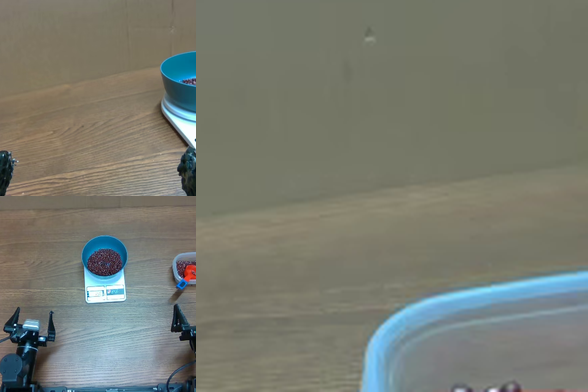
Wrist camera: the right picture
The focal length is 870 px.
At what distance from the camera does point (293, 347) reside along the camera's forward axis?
0.47 m

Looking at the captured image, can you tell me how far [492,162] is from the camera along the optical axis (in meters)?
0.63

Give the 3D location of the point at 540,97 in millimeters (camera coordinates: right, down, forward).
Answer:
(96, -65, 617)

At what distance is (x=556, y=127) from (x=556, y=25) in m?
0.07

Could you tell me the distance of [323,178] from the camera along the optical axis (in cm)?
63.1

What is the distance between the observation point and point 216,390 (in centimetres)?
43.5

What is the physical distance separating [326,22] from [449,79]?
0.09m

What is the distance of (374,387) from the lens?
1.018ft

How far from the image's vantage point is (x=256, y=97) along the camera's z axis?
0.60 meters

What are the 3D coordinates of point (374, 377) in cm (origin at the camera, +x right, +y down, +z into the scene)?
(-0.7, 6.5, 31.6)

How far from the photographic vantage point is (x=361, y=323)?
0.48m

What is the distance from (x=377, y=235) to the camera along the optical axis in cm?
57.3

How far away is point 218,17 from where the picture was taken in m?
0.58

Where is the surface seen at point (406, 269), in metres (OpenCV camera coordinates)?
(0.006, 0.044, 0.528)
